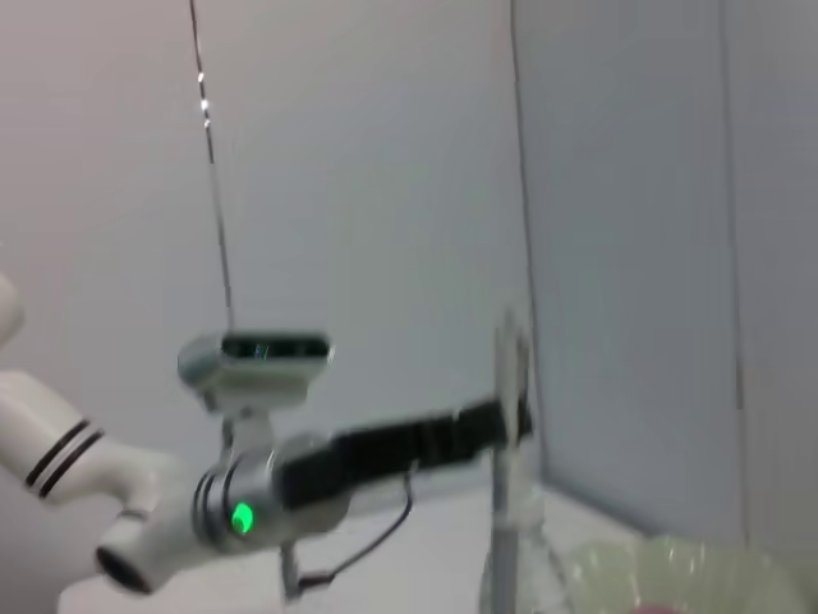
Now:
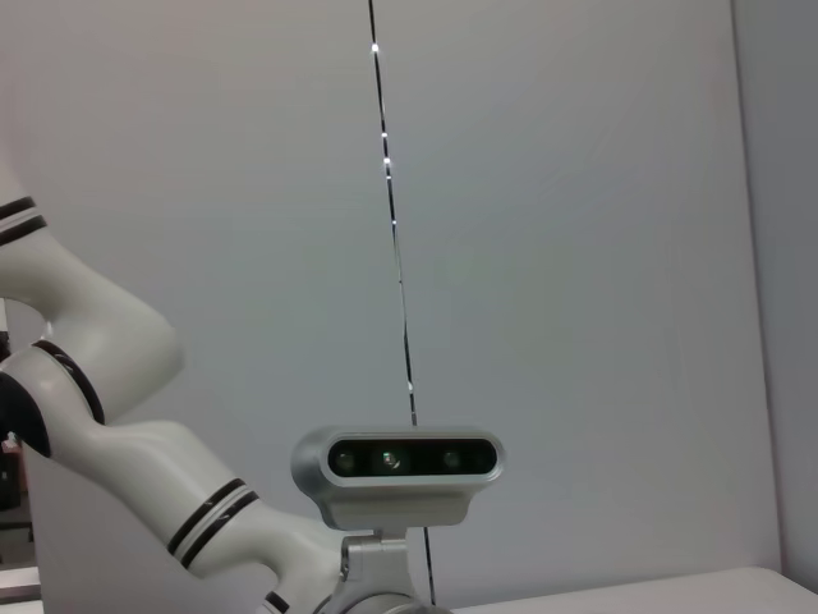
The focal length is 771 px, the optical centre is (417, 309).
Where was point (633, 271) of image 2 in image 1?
[427, 233]
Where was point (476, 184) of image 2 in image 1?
[290, 153]
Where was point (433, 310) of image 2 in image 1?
[253, 267]
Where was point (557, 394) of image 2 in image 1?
[365, 340]
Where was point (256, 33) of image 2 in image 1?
[72, 0]
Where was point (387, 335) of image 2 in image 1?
[210, 291]
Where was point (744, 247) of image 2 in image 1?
[516, 213]
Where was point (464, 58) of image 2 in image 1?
[277, 36]
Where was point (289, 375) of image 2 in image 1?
[114, 330]
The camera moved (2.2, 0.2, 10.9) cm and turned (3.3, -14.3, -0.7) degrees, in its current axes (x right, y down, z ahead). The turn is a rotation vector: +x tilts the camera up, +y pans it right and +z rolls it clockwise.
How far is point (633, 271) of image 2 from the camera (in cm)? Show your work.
Same point in image 1: (427, 233)
Lens distortion: small
With the camera's turn undone = (427, 233) rotated by (-3.3, 14.3, 0.7) degrees = (625, 277)
Parallax in x = 625 - 633 = -8 px, too small to triangulate
Estimated depth ≈ 87.0 cm
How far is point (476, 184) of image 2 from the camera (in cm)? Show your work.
Same point in image 1: (290, 153)
Lens distortion: small
With the camera's turn undone = (290, 153) rotated by (-3.3, 14.3, 0.7) degrees = (486, 200)
Parallax in y = 200 - 184 = 16 px
Pixels from centre = 200 - 309 = -109 px
Depth = (focal length × move down - pixels from centre × move ahead) / parallax = (771 × 0.2 - (-109) × 10.9) / 16 = (154.2 - (-1188.1)) / 16 = 1342.3 / 16 = 83.9 cm
